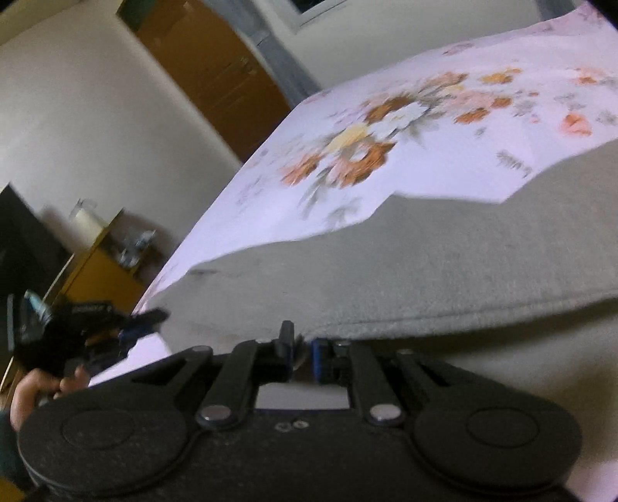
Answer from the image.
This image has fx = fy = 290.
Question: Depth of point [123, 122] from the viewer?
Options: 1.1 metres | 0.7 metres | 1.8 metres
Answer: 1.8 metres

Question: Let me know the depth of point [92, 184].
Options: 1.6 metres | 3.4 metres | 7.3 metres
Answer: 1.6 metres

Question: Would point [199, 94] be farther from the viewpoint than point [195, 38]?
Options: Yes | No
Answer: Yes

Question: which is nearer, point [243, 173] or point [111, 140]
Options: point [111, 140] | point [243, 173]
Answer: point [243, 173]

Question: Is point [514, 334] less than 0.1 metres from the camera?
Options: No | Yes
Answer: No

